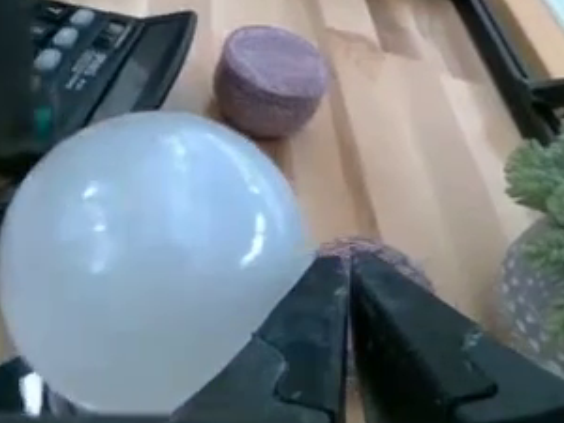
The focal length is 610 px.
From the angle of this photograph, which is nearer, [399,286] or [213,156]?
[399,286]

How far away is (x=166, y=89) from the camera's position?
30.0 cm

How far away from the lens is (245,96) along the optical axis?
12.85 inches

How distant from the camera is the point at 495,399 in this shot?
5.9cm

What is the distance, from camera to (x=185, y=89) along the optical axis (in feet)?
1.173

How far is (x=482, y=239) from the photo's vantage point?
0.353 m

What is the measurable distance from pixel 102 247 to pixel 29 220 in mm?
15

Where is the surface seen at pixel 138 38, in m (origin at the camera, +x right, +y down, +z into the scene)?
(-0.075, -0.091, 0.317)

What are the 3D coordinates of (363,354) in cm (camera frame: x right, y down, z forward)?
(1.2, 2.1, 9.0)

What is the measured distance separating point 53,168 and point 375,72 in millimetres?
348

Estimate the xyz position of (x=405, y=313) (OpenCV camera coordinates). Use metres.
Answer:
(0.016, 0.013, 0.079)

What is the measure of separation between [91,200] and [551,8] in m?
0.638

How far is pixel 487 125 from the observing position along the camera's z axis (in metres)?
0.433

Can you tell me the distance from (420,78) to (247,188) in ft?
1.173

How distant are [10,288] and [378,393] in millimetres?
66

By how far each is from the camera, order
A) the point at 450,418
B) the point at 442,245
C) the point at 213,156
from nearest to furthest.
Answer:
1. the point at 450,418
2. the point at 213,156
3. the point at 442,245

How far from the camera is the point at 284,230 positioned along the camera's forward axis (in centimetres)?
11.9

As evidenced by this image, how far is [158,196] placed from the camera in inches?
4.37

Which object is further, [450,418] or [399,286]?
[399,286]

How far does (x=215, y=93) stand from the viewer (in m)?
0.347

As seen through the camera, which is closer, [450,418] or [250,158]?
[450,418]

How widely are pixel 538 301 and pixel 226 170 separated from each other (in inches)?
7.88

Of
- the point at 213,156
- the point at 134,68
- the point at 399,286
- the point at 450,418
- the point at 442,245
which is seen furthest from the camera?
the point at 442,245
